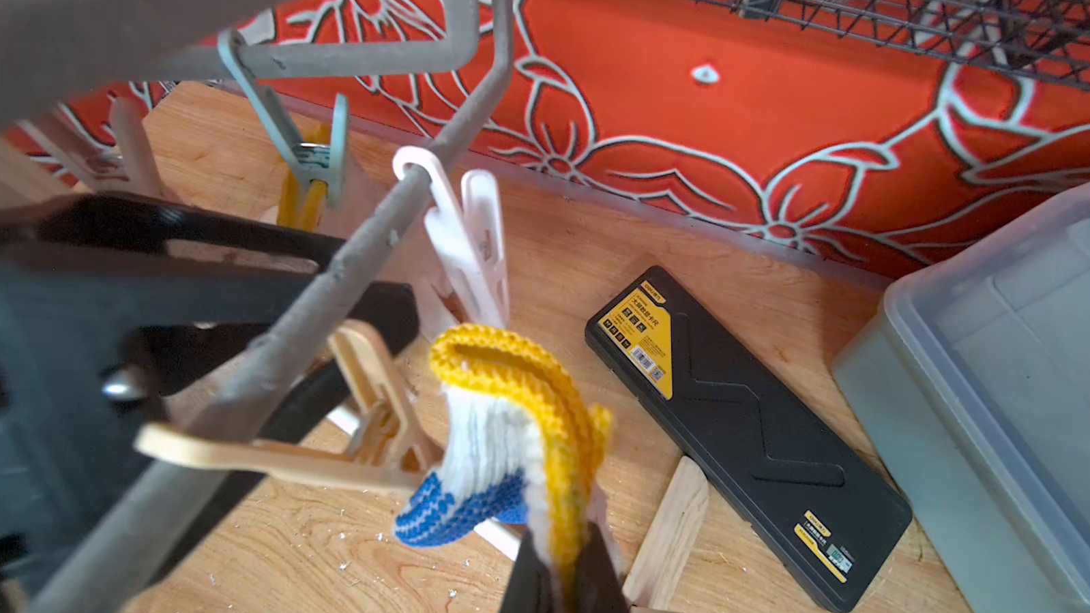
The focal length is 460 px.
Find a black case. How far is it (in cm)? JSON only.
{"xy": [743, 429], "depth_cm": 33.8}
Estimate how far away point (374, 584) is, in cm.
31.5
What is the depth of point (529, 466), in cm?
9.3
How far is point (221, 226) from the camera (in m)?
0.13
